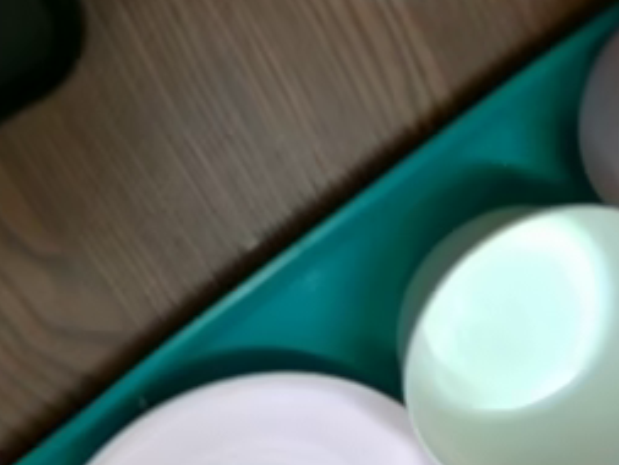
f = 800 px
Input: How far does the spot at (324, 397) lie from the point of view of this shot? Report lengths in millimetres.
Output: 308mm, roughly.
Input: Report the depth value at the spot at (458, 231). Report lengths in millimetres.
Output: About 319mm from the camera.
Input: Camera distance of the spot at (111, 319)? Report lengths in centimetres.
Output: That's 30.1cm.
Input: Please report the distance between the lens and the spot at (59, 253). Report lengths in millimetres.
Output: It's 290mm away.
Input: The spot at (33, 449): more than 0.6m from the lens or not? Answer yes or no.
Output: No.
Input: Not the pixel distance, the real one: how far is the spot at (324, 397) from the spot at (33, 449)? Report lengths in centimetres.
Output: Straight line: 11.3cm.
